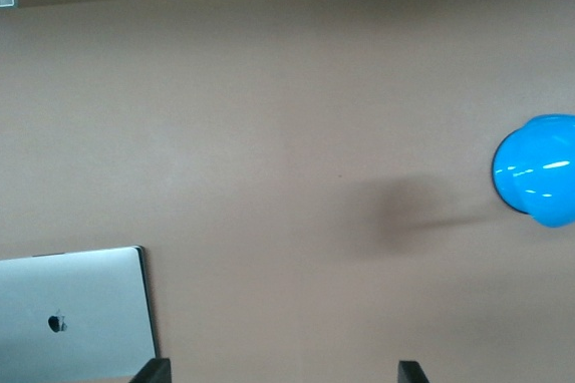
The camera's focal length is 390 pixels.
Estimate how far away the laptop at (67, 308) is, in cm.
64.5
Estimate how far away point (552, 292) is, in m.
0.62
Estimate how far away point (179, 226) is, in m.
0.62
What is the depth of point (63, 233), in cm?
62.4
